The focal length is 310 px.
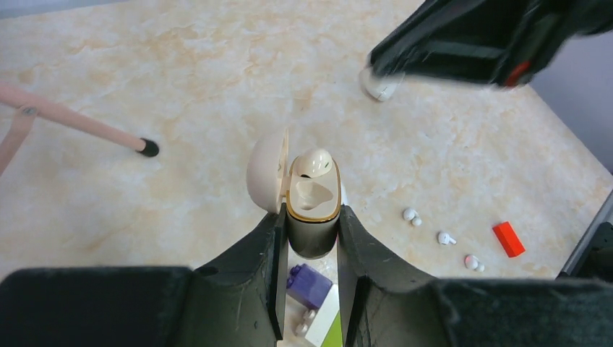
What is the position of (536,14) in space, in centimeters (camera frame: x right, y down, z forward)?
(12.6, -8.9, 17.3)

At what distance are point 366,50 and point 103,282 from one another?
60.4cm

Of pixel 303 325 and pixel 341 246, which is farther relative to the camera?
pixel 303 325

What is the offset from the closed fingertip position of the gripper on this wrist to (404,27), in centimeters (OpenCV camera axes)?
(6.1, -11.5, 5.4)

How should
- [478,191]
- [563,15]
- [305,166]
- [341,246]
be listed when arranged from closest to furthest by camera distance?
[341,246] → [305,166] → [563,15] → [478,191]

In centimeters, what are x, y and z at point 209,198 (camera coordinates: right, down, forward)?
(-12.1, 3.0, 37.0)

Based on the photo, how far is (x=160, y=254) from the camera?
12.94 inches

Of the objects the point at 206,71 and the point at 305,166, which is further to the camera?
the point at 206,71

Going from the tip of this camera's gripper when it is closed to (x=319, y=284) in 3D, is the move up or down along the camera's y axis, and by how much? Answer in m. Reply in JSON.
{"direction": "down", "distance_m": 0.101}

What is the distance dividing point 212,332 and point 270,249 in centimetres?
4.4

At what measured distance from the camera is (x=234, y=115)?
427 mm

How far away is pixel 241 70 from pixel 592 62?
736mm

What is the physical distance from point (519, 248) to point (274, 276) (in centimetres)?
51.6

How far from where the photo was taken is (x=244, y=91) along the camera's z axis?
17.70 inches

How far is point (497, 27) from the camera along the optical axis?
18.4cm

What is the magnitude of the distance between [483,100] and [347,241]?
64.8cm

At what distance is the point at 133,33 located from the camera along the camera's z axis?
0.429 m

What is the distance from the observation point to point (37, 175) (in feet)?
1.058

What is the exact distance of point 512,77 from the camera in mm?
198

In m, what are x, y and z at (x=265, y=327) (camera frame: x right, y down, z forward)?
(-0.011, 0.037, 0.076)

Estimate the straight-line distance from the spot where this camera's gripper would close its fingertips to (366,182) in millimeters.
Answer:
312

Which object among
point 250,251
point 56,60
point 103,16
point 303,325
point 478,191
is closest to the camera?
point 250,251

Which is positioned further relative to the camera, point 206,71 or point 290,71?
point 290,71

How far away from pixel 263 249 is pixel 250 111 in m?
0.371

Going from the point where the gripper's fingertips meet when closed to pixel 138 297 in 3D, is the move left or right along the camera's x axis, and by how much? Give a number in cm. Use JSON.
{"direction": "left", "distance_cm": 1.8}

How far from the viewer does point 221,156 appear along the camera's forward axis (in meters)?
0.397

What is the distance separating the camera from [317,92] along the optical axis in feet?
1.616
